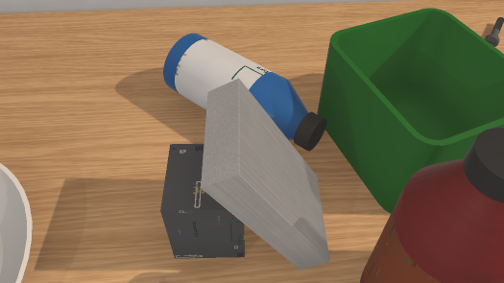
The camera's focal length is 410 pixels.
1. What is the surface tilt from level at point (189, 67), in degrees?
44
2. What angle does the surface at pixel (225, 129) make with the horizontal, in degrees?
30
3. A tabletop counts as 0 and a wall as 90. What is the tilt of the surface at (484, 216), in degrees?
58
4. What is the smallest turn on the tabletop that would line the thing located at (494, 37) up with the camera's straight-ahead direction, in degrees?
33
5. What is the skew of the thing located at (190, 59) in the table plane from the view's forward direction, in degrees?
52
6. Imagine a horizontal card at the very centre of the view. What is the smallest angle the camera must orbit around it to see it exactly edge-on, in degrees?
50
